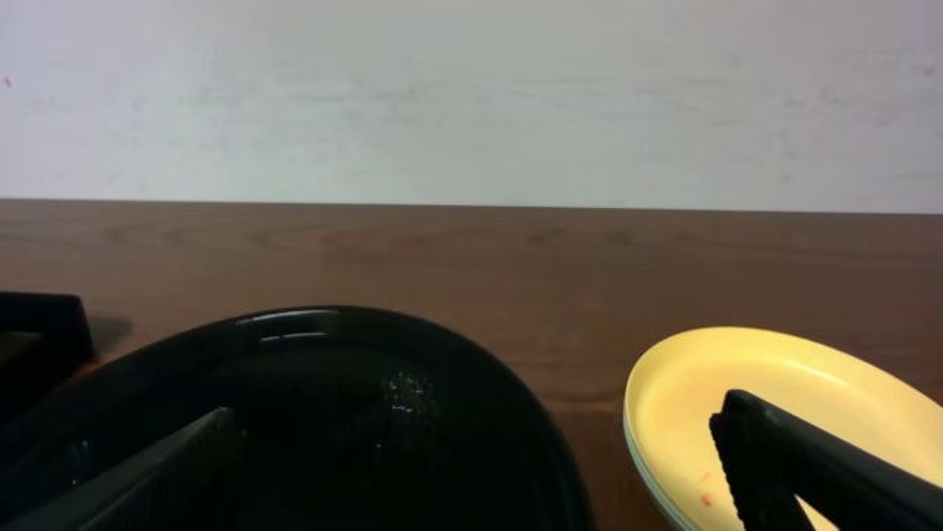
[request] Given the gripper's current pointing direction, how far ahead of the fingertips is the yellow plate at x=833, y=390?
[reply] 18.3 cm.
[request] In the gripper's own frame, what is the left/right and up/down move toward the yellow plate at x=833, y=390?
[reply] Right by 24.3 cm, then down by 13.7 cm.
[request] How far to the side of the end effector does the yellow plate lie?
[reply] Right by 24.3 cm.
